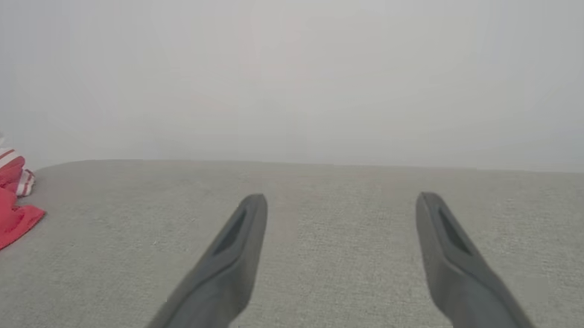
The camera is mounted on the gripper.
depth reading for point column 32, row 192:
55.2 cm
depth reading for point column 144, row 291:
31.7 cm
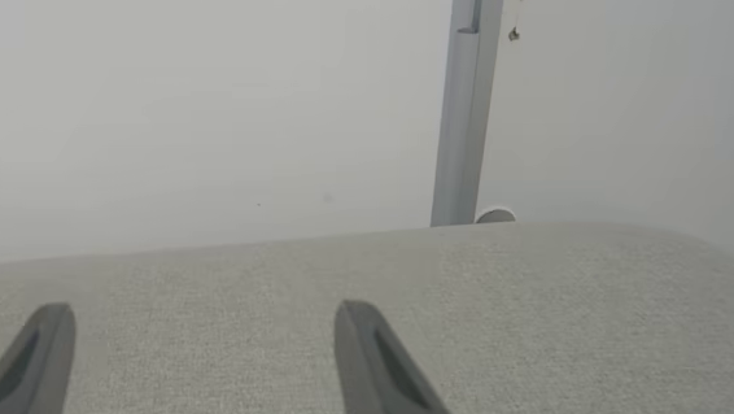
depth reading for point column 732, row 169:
78.2 cm
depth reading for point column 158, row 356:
31.3 cm
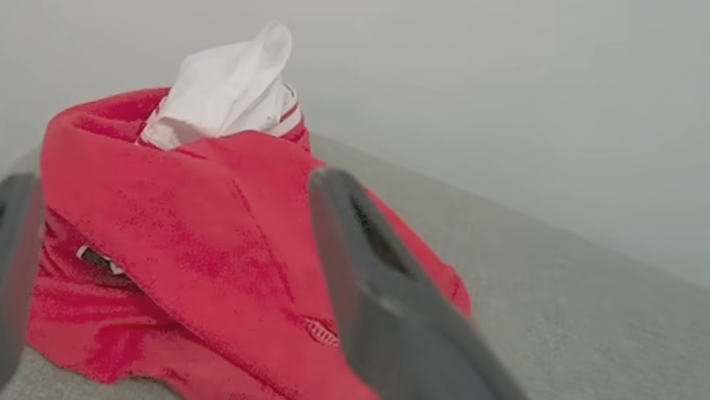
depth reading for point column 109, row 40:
72.6 cm
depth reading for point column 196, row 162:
31.9 cm
